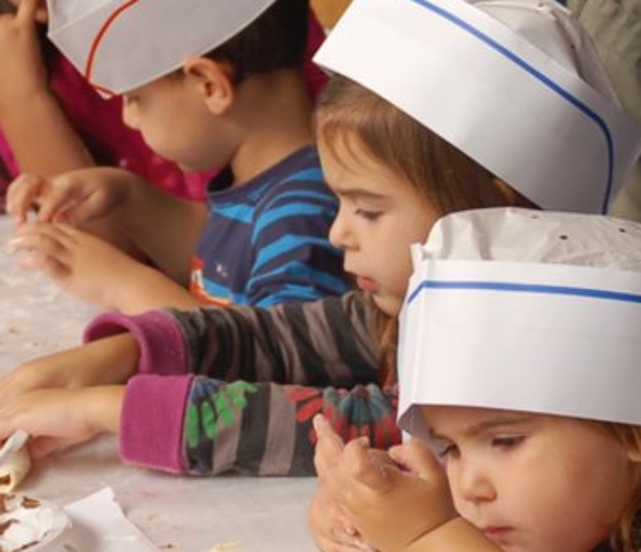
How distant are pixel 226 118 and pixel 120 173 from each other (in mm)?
279

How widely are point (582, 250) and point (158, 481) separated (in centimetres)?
42

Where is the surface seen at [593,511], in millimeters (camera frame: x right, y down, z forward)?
(191, 165, 1270)

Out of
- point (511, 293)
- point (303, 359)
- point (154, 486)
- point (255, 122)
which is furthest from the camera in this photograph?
point (255, 122)

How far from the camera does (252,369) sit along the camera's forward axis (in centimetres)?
170

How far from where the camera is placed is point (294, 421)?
57.8 inches

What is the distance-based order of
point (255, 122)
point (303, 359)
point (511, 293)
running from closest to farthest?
point (511, 293) < point (303, 359) < point (255, 122)

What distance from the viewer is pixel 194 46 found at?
204cm

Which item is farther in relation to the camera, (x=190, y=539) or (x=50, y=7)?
(x=50, y=7)

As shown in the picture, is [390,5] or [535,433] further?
[390,5]

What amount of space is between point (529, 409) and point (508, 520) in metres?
0.09

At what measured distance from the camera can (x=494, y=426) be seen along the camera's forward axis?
4.18 ft

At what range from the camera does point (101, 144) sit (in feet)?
9.43

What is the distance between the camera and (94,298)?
190cm

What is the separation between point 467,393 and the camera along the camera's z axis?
1235 millimetres

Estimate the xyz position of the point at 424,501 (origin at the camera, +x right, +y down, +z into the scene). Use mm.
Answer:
(68, 147, 1178)

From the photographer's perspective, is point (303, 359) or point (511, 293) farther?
point (303, 359)

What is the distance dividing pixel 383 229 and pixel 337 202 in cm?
35

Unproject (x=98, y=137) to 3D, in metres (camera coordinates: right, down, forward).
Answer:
(-0.36, -0.22, 2.87)

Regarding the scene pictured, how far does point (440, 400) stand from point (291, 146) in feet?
2.94

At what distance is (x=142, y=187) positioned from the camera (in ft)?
7.72

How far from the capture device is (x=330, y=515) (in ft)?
4.27

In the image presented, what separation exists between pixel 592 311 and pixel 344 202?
47 cm
